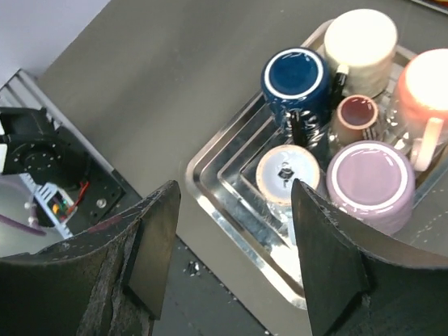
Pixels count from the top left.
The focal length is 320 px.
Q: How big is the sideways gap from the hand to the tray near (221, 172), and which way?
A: left: 2.7 centimeters
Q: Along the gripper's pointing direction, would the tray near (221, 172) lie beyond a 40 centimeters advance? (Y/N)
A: N
